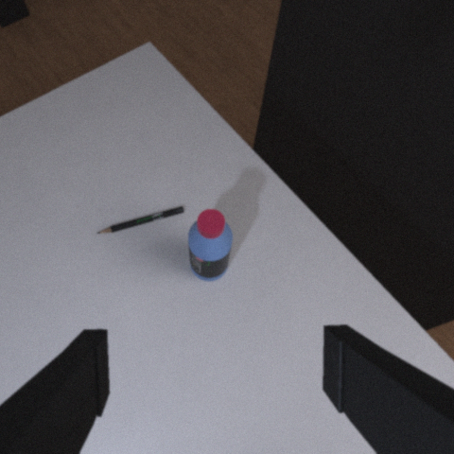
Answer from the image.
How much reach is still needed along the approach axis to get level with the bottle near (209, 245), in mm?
302 mm more.
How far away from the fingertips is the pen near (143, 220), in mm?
The gap is 435 mm.
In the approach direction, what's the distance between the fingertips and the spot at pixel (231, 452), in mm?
285 mm more.
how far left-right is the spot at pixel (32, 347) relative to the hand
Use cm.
20.2 cm left to line up with the spot at pixel (32, 347).
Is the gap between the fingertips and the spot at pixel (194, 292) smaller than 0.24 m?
no
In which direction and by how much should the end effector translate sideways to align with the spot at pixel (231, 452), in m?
It comes to 0.043 m right.
